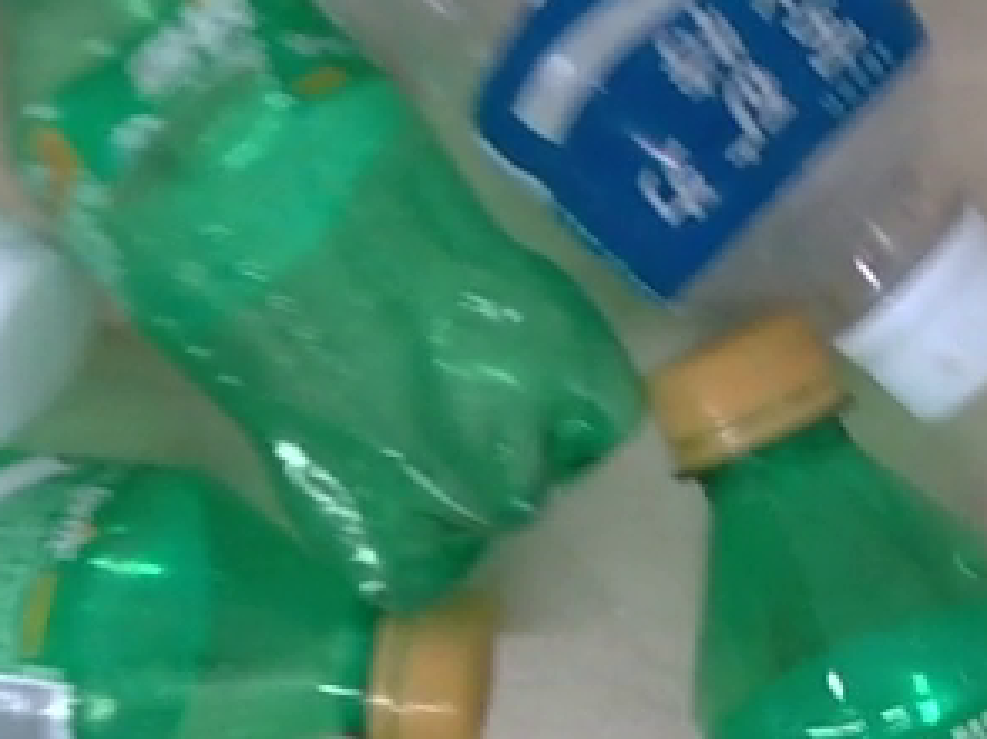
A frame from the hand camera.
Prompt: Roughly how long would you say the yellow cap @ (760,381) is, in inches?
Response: 1in

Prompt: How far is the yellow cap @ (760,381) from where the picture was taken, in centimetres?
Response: 21cm

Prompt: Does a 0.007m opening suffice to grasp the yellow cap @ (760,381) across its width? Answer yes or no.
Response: no

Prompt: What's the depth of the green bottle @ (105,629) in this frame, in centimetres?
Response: 21cm

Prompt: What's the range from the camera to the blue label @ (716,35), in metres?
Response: 0.19m

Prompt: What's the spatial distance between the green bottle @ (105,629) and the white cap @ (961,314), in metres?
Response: 0.14m

